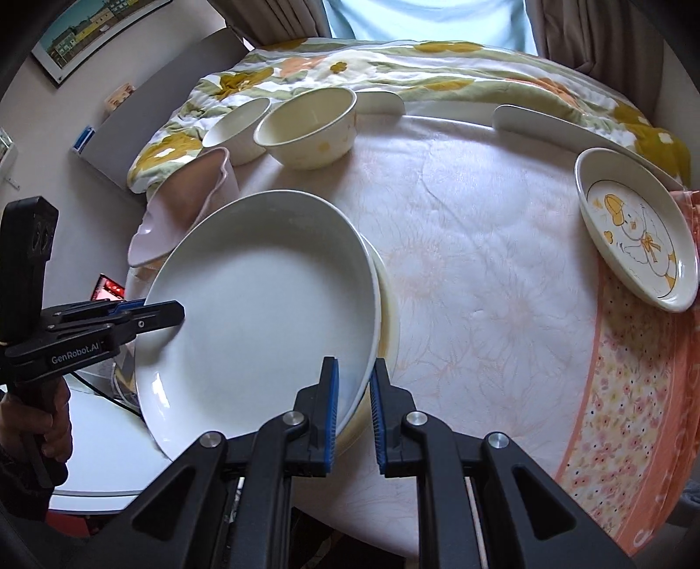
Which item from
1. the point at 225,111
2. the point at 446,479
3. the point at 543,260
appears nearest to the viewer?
the point at 446,479

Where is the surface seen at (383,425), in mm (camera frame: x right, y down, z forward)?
(10, 38, 74)

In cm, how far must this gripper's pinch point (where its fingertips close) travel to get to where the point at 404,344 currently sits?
6.0

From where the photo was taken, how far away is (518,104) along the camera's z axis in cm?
39.0

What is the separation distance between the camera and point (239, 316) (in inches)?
6.28

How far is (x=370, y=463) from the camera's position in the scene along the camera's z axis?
153 millimetres

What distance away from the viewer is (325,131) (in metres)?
0.204

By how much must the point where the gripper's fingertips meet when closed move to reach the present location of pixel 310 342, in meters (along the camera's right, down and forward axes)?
(-0.023, -0.013, 0.011)

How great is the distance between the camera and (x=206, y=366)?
0.152 meters

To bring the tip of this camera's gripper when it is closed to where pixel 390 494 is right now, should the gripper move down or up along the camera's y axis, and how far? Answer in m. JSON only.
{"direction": "down", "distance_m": 0.092}

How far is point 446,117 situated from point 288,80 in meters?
0.739

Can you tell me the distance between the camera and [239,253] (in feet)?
0.568

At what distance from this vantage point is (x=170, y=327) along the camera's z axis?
16.5 cm

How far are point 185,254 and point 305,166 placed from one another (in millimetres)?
149

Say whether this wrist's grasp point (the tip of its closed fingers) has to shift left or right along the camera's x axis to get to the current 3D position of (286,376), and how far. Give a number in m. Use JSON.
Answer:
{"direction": "left", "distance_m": 0.036}

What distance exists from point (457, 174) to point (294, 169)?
0.178 m

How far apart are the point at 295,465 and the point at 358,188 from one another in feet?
0.769

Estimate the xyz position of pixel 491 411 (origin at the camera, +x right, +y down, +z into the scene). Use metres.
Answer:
(0.090, 0.072, 0.144)

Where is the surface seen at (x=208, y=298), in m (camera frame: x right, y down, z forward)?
(-0.101, 0.000, 0.172)

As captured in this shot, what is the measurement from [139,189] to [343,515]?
3.333 ft

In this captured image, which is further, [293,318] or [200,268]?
[200,268]

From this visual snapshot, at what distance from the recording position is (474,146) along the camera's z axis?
0.222 meters

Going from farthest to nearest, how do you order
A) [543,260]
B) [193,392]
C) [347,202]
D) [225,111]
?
[225,111]
[347,202]
[543,260]
[193,392]

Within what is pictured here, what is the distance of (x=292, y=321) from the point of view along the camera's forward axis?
147 millimetres

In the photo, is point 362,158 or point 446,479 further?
point 362,158

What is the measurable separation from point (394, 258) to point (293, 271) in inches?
3.28

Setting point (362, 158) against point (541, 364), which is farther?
point (362, 158)
